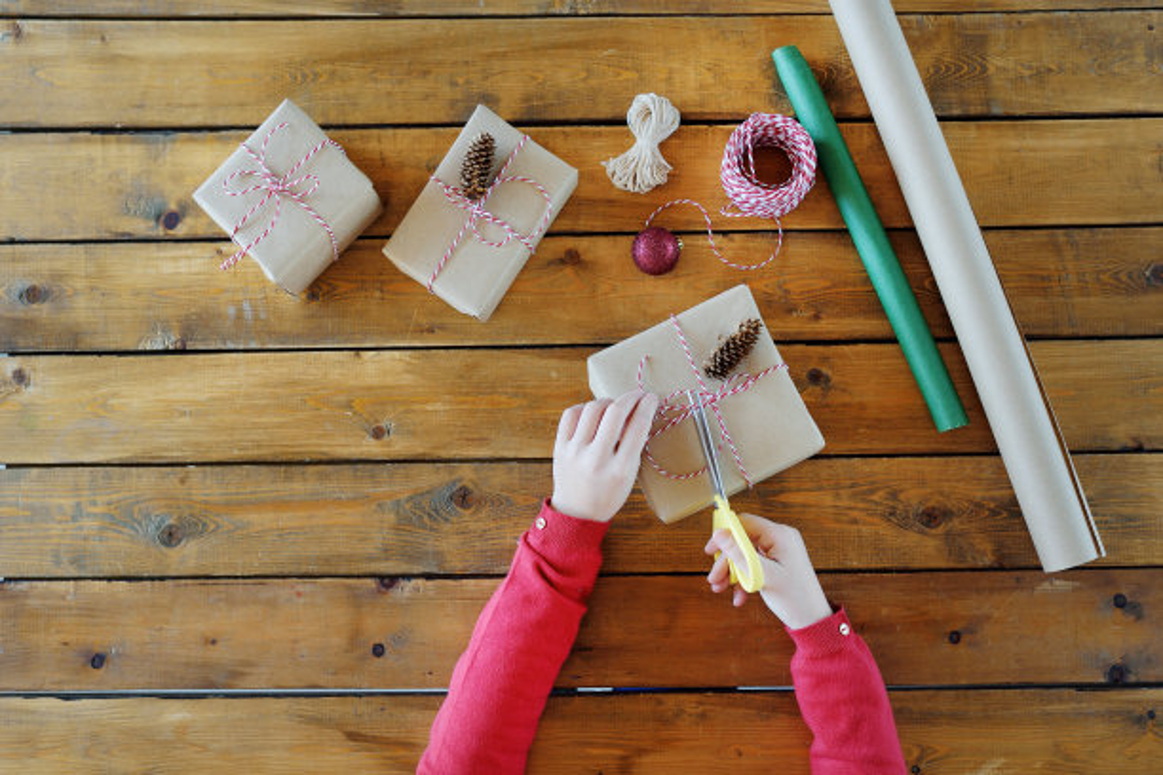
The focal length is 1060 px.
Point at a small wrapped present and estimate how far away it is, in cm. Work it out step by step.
Position in the image: (730, 401)
Opposite edges: (667, 321), (751, 483)
Span in pixels = sqrt((751 - 667)**2 + (483 - 321)**2) = 182 px
Real span ~ 18.4 cm
Depth = focal length * real span / span in pixels = 1060 * 18.4 / 182 = 107.2 cm
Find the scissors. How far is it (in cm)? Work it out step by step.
Position in the image: (723, 504)
Opposite edges: (688, 390), (753, 591)
Span in pixels = sqrt((753 - 688)**2 + (591 - 390)**2) = 211 px
Real span ~ 19.8 cm
Depth = focal length * real span / span in pixels = 1060 * 19.8 / 211 = 99.5 cm
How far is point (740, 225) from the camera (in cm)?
117.0
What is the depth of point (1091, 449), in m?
1.16
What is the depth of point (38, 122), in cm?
119.0
